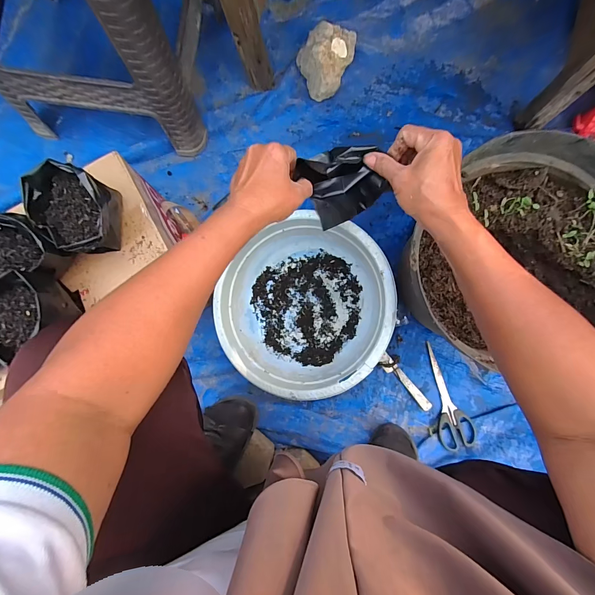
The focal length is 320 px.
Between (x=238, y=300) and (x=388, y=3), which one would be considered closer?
(x=238, y=300)

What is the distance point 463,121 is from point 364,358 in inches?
21.41

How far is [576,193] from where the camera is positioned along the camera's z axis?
0.47 metres

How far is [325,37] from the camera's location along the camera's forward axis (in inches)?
24.62

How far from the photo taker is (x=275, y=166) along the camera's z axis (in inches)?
12.23

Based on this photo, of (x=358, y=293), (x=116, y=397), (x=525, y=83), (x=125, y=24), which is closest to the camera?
(x=116, y=397)

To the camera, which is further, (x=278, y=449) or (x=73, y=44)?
(x=73, y=44)

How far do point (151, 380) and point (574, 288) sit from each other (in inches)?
23.68

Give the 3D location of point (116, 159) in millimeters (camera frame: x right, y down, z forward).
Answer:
(-284, -216, 496)

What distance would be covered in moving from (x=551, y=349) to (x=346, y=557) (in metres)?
0.20

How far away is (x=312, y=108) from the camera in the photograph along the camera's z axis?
0.67 m

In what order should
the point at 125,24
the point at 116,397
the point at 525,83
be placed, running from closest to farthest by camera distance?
the point at 116,397 < the point at 125,24 < the point at 525,83

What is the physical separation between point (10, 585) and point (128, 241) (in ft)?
1.46

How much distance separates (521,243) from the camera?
0.51m

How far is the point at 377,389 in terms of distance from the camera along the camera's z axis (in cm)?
60.3

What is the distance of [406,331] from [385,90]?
1.677ft

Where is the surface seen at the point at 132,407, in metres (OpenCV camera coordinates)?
(-0.118, 0.078, 0.226)

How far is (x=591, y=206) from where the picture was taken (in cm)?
45.8

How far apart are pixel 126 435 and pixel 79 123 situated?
73.7 centimetres

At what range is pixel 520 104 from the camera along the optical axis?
2.170ft

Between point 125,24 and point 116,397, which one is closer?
point 116,397

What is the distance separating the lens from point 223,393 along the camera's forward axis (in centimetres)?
61.3

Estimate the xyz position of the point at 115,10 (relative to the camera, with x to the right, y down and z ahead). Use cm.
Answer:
(-22.6, -35.6, 39.3)
